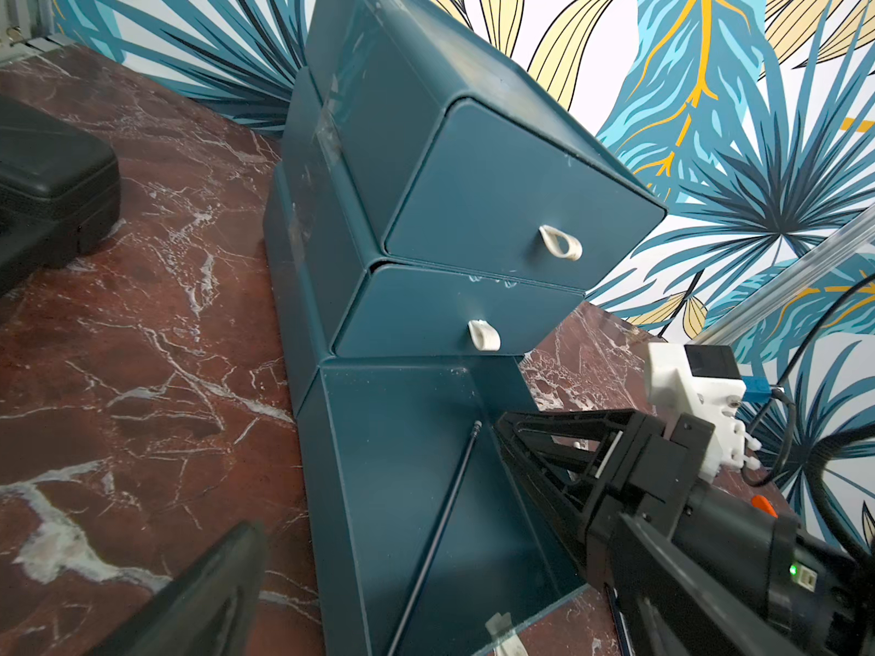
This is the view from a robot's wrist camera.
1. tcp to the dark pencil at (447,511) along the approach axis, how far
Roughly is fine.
12cm
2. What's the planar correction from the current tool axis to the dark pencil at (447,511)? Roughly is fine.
right 1cm, down 15cm
